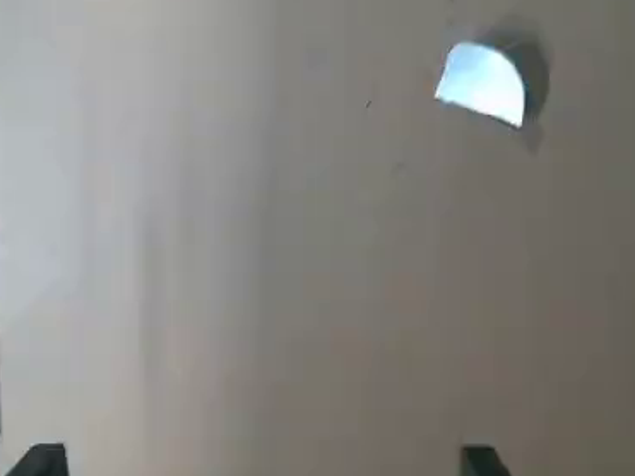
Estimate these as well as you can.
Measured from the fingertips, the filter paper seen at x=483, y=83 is 40.9cm away.
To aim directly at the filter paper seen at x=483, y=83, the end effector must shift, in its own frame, up.
